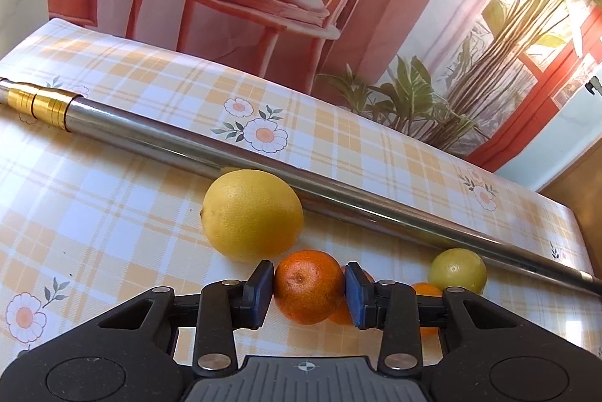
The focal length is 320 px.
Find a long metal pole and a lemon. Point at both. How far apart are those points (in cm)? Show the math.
Long metal pole: pixel (199, 154), depth ≈ 20.4 cm
Lemon: pixel (250, 215), depth ≈ 16.6 cm
Difference across the image ≈ 5.7 cm
Depth difference = 20.4 - 16.6 = 3.8 cm
Straight-line distance = √(difference across the image² + depth difference²) = √(5.7² + 3.8²) = 6.9 cm
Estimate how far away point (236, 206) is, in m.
0.16
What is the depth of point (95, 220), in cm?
17.2
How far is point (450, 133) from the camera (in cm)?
63.4
